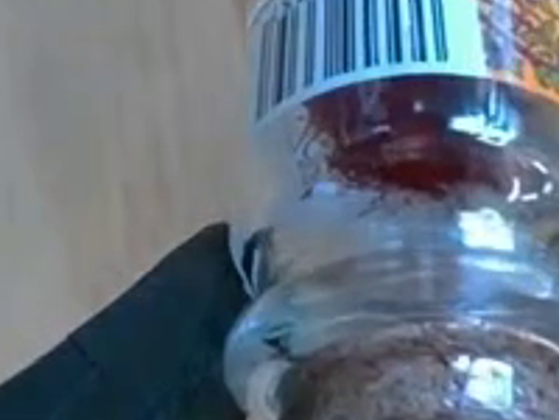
Query: Work out how far the surface at (132,292) is from the camera's viewpoint. Give it in mm.
Result: The camera is separated from the surface at (132,292) by 88 mm.
Query: depth of the surface at (470,43)
Give it in mm.
Result: The distance from the camera to the surface at (470,43) comes out to 83 mm.
Query: How far are the surface at (339,191) and the surface at (132,292) from each other in mm?
Result: The estimated distance from the surface at (132,292) to the surface at (339,191) is 23 mm.
Query: If I'm looking through this camera, how far away is the surface at (6,396) in mm?
Result: The surface at (6,396) lies at roughly 69 mm from the camera.
Query: How far does the camera sit from the surface at (540,410) in mm?
Result: The camera is separated from the surface at (540,410) by 70 mm.
Query: Which is closer to the camera if you compare the surface at (320,166) and the surface at (152,186)?
Result: Of the surface at (320,166) and the surface at (152,186), the camera is closer to the surface at (320,166).
Query: What's the z-distance of the surface at (339,191) from the camera in mm?
Result: Relative to the camera, the surface at (339,191) sits at a depth of 80 mm.
Query: Distance, the surface at (470,43) to the surface at (540,410) in mm?
Result: The vector from the surface at (470,43) to the surface at (540,410) has a length of 33 mm.
